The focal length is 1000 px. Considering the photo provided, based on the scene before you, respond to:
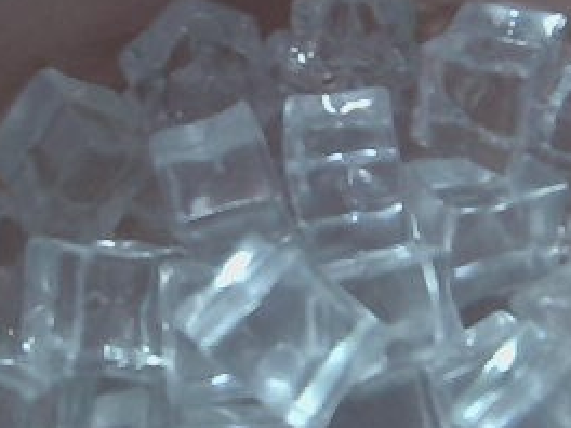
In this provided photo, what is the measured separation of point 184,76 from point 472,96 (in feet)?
0.175

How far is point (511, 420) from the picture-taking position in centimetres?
15.7

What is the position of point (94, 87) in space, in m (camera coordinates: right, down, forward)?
(-0.036, -0.024, 0.186)

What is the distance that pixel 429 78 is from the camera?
18.5 centimetres

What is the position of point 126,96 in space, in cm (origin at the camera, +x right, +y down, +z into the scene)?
(-3.0, -2.2, 18.8)

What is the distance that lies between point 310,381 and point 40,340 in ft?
0.186

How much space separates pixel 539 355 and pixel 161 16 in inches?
3.54

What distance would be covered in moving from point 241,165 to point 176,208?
0.046 feet

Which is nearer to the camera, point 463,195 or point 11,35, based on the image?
point 11,35

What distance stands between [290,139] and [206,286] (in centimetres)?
3.1

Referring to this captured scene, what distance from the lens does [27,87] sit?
183mm

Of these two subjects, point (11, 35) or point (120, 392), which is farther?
point (120, 392)

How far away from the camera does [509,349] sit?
16.8 cm

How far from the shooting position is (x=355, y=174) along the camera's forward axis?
0.598 feet

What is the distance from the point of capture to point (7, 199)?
0.190 metres

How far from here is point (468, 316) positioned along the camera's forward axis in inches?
7.27

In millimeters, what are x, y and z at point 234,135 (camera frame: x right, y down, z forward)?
(-9, -14, 179)

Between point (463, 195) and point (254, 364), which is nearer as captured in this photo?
point (254, 364)

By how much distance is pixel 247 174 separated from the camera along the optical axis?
178 millimetres

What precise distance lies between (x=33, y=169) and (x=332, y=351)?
0.070 meters

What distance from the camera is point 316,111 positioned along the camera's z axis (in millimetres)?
184
